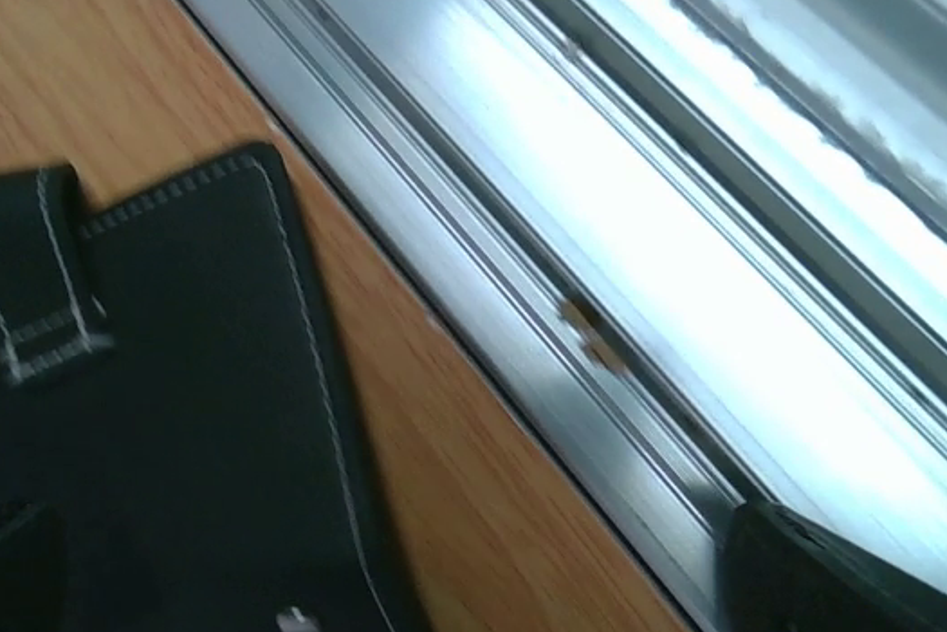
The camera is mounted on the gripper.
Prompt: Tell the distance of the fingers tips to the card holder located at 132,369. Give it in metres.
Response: It measures 0.063 m.

